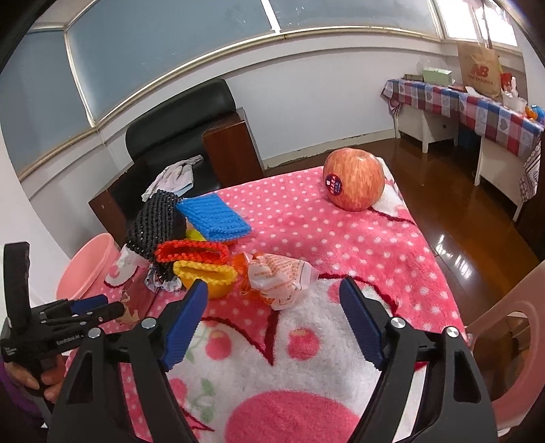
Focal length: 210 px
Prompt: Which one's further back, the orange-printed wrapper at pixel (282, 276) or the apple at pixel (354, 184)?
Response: the apple

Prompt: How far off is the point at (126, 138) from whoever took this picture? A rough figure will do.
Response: approx. 1107 mm

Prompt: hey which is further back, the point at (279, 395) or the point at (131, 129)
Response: the point at (131, 129)

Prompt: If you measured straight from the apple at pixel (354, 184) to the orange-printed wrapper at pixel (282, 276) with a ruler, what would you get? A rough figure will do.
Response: approx. 136 mm

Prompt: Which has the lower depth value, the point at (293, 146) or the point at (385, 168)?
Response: the point at (385, 168)

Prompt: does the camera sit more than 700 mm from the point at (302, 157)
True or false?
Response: true

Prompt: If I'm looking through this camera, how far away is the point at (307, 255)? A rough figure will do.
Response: approx. 229 mm

